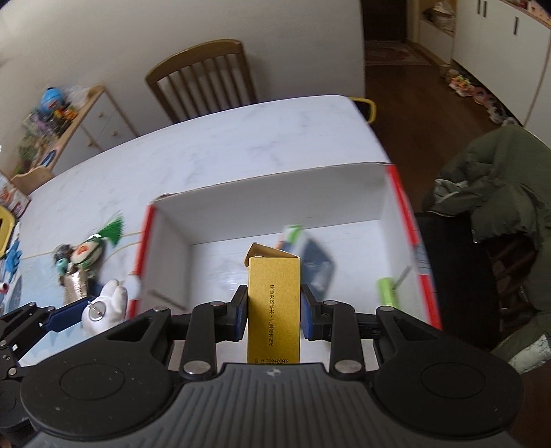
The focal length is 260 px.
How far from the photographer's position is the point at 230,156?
453 millimetres

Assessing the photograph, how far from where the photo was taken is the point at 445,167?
0.612m

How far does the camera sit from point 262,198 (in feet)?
0.952

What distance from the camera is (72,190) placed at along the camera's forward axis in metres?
0.562

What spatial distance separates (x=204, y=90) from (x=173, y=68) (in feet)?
0.634

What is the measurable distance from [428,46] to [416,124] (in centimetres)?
141.3

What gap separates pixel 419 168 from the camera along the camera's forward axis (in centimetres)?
122.3

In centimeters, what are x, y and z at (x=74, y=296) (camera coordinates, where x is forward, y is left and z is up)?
(34.4, 35.0, -11.7)

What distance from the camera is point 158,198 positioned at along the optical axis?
0.926 feet

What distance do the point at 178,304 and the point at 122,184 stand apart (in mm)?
351

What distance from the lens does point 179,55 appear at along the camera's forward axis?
842 mm

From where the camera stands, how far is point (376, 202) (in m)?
0.294

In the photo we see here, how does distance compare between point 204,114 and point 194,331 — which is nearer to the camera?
point 194,331

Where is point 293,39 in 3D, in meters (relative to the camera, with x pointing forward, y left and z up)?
(0.919, -0.093, 0.847)

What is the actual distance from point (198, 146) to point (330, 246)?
1.111ft

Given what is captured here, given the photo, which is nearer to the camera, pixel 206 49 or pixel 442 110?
pixel 206 49

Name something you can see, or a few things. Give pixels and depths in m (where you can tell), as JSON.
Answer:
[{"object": "box", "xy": [399, 193], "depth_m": 0.223}, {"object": "green jacket", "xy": [499, 186]}, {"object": "tall yellow carton", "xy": [273, 303], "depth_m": 0.127}]

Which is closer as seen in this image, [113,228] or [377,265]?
[377,265]
